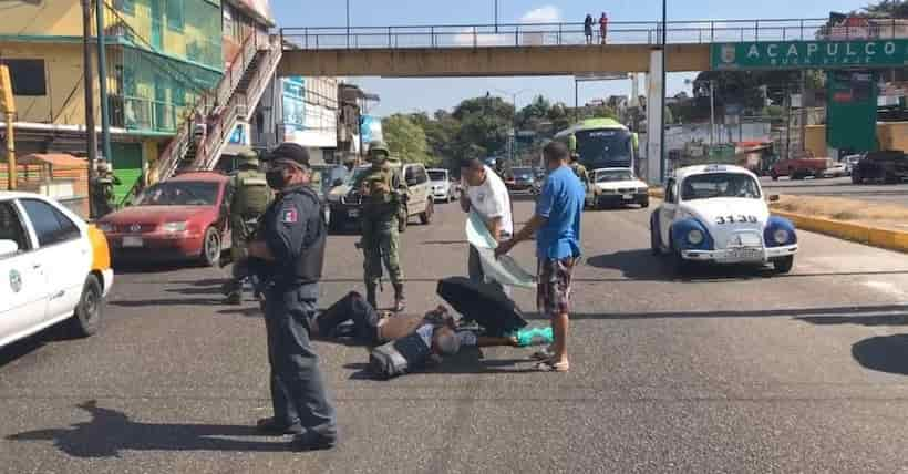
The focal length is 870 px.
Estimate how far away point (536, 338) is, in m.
7.875
